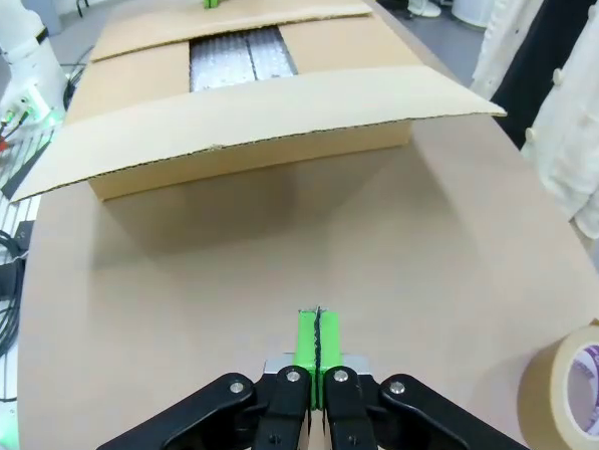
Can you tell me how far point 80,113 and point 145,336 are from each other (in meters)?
0.209

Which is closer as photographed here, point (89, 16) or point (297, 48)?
point (297, 48)

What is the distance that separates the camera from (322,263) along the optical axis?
312 millimetres

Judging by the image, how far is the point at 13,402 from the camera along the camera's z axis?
0.341 metres

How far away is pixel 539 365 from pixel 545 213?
0.189m

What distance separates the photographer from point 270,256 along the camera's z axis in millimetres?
316

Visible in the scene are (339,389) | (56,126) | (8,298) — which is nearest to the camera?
(339,389)

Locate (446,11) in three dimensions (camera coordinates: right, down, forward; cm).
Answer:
(136.3, -197.9, 277.1)

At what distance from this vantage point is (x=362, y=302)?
11.45 inches

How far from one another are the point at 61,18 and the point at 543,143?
4.472 meters

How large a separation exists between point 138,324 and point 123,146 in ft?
0.493

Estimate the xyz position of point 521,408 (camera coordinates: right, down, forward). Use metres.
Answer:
(0.180, 0.147, 0.229)

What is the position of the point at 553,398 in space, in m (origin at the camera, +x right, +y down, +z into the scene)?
(0.181, 0.122, 0.193)

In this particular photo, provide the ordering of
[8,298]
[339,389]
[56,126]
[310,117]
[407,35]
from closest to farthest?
[339,389] → [310,117] → [8,298] → [407,35] → [56,126]

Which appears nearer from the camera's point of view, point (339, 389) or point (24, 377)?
point (339, 389)

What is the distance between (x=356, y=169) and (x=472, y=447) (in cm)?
32.6

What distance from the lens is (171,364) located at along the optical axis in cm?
25.9

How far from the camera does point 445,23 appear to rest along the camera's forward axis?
2.592 meters

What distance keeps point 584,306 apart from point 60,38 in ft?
12.983

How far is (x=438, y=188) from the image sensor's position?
1.190 ft

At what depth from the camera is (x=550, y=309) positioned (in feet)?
0.920

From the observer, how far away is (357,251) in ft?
1.046

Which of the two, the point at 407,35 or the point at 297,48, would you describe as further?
the point at 407,35
